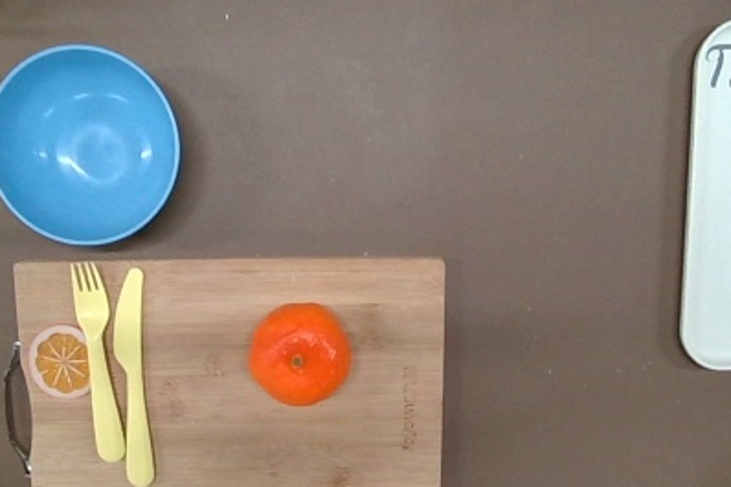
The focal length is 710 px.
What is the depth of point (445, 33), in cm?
52.5
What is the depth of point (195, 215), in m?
0.547
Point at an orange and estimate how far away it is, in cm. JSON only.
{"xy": [302, 355], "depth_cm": 49.0}
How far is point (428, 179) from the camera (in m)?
0.542
